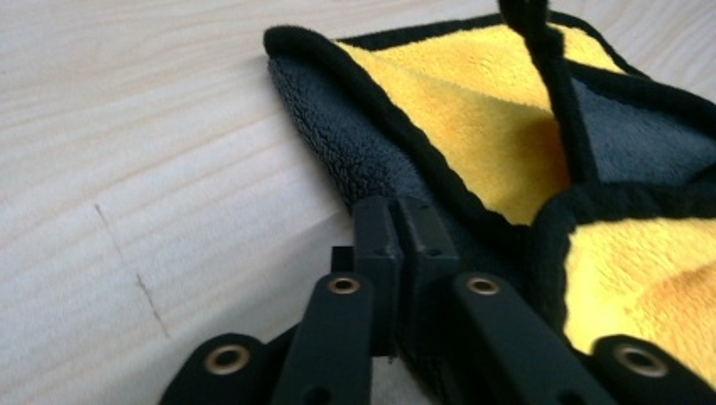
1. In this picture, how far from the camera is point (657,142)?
~15.9 cm
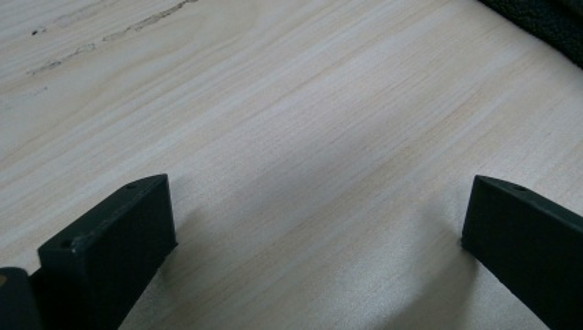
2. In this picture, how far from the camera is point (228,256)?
~9.4 cm
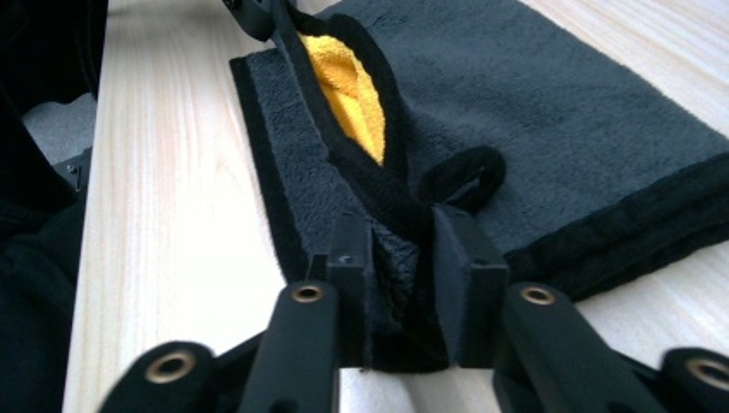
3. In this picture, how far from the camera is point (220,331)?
~13.5 cm
